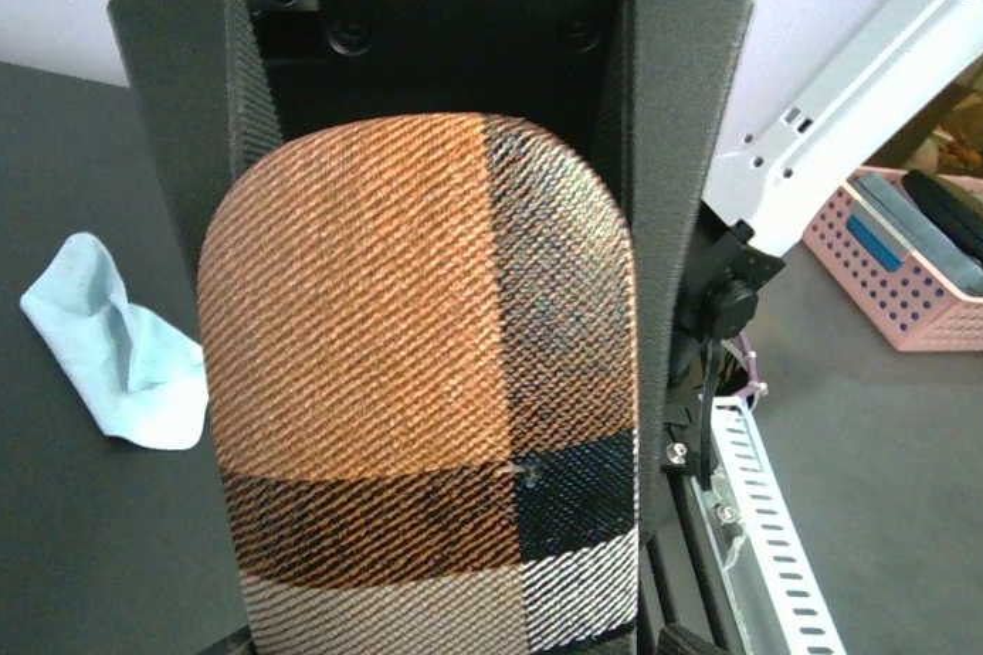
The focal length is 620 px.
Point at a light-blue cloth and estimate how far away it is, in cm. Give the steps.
Position in the image: (129, 360)
Opposite edges: (78, 392), (157, 316)
Span in the image = √((157 − 78)² + (392 − 316)²) = 110 px
True span ≈ 6.5 cm
Distance = focal length × true span ÷ span in the image = 620 × 6.5 ÷ 110 = 36.6 cm
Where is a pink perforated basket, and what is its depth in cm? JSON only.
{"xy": [924, 314], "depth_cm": 57.5}
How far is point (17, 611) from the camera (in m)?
0.274
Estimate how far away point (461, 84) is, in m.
0.106
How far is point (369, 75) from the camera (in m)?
0.105
